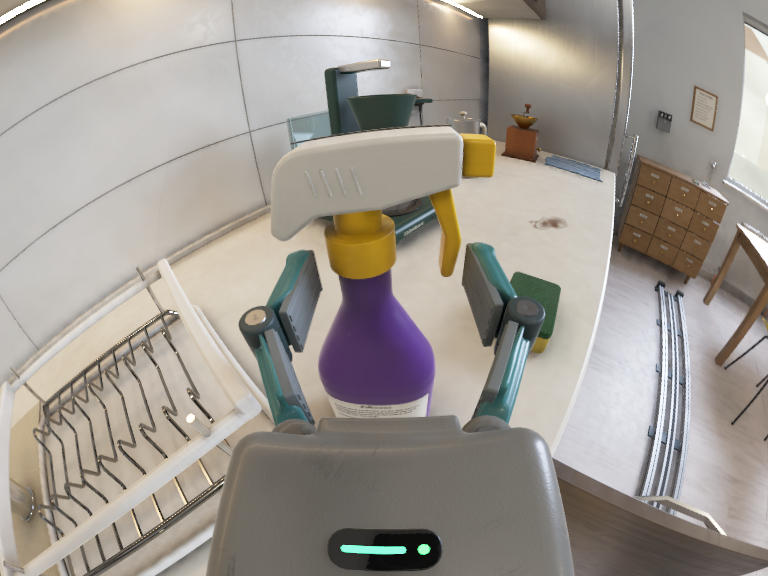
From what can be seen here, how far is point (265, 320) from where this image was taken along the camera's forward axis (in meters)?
0.099

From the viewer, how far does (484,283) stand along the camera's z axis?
11.0cm

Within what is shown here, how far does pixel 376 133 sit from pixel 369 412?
17.3 centimetres

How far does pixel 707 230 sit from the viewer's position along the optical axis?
1.259 m

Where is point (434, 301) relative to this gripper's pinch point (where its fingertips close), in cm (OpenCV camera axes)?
(5.9, 2.2, 22.2)

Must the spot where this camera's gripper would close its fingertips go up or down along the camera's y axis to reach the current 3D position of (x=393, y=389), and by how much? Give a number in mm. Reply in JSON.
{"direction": "down", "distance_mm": 68}

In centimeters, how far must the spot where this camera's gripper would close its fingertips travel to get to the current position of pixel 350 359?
6.1

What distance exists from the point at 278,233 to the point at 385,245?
48 millimetres

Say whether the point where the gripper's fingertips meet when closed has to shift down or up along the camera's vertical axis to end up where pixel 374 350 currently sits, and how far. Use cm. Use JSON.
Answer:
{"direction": "down", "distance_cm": 4.0}

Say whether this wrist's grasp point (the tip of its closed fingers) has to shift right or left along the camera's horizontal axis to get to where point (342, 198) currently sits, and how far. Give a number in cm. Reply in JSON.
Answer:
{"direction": "left", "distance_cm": 2.0}

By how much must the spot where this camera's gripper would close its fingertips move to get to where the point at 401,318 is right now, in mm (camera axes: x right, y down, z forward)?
(7, 22, 26)

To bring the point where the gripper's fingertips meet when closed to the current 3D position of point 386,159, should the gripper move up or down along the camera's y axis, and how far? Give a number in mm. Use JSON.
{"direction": "up", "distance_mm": 42}

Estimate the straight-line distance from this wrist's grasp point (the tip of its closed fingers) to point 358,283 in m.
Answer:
0.015

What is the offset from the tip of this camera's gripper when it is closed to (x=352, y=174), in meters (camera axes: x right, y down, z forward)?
(-0.015, -0.038, -0.032)

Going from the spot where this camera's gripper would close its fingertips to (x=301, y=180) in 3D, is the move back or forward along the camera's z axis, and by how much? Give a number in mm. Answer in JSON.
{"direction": "back", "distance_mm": 29}

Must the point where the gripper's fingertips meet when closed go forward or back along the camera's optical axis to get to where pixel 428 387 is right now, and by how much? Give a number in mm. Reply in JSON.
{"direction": "forward", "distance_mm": 50}

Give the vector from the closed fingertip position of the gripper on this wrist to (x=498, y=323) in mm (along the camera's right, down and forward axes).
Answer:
(43, 20, -24)

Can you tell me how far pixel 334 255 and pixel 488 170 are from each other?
0.075m

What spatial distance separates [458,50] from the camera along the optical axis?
2.857 ft

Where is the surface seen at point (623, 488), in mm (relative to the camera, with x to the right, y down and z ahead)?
(988, 827, 710)
